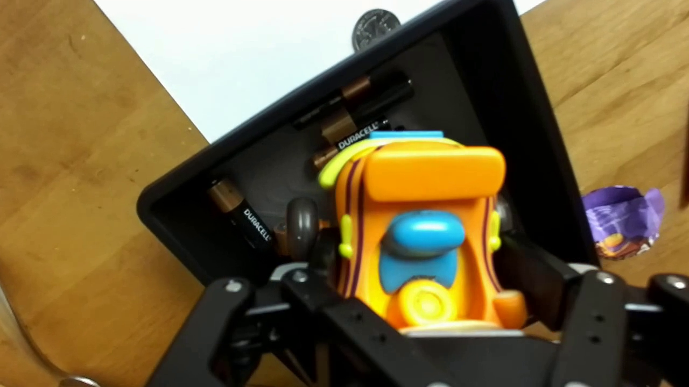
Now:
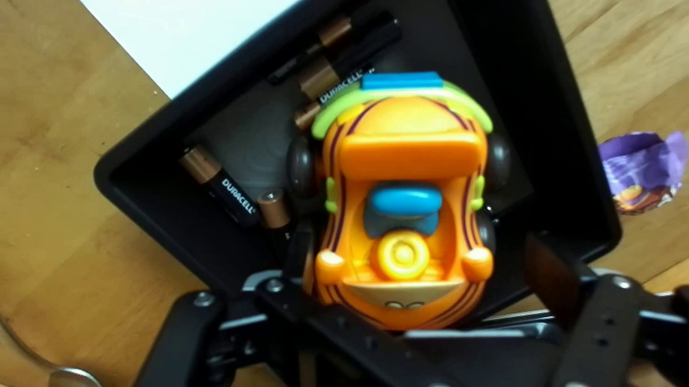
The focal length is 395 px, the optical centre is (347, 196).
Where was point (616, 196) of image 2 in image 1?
[599, 243]
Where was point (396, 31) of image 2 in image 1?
[409, 90]
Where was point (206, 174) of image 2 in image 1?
[230, 204]
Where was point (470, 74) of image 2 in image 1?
[472, 128]
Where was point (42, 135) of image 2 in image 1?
[83, 160]
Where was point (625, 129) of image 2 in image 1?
[609, 182]
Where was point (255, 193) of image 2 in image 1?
[272, 223]
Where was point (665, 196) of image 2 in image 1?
[644, 246]
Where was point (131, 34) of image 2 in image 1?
[174, 78]
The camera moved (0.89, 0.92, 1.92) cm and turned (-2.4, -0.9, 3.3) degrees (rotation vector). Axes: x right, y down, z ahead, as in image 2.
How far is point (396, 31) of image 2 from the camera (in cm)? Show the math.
Same point in image 1: (409, 90)
Lens distortion: small
Corrected for the turn = (409, 90) rotated by (2.4, 0.9, -3.3) degrees = (409, 68)
Disparity in y = 68 − 31 = 37 px
Pixels from centre = 68 − 196 = -128 px
Depth = (focal length × move down − pixels from centre × move ahead) ÷ disparity = (395 × 0.92 − (-128) × 1.92) ÷ 37 = (363.4 − (-245.76)) ÷ 37 = 609.16 ÷ 37 = 16.5 cm
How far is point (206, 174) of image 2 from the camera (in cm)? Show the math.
Same point in image 1: (230, 204)
Lens distortion: small
Corrected for the turn = (230, 204) rotated by (2.4, 0.9, -3.3) degrees = (237, 194)
Disparity in x = 237 − 206 = 31 px
Pixels from centre = 237 − 347 = -110 px
Depth = (focal length × move right − pixels from centre × move ahead) ÷ disparity = (395 × 0.89 − (-110) × 1.92) ÷ 31 = (351.55 − (-211.2)) ÷ 31 = 562.75 ÷ 31 = 18.2 cm
